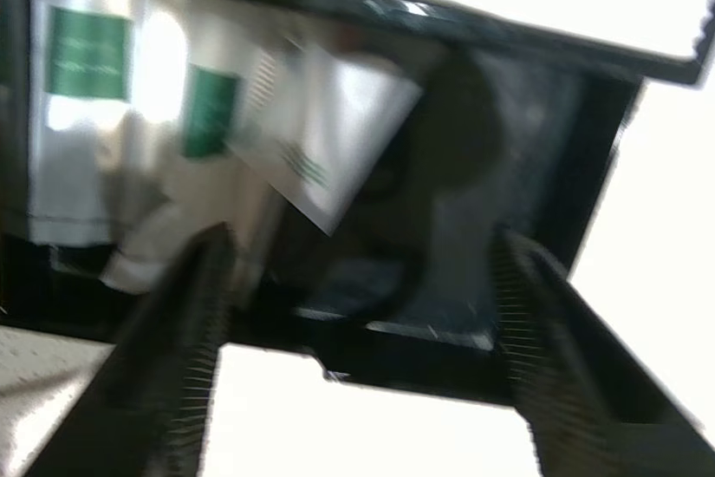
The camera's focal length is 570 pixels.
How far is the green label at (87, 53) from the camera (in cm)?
19.0
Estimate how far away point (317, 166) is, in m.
0.202
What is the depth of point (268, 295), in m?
0.244
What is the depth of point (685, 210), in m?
0.251
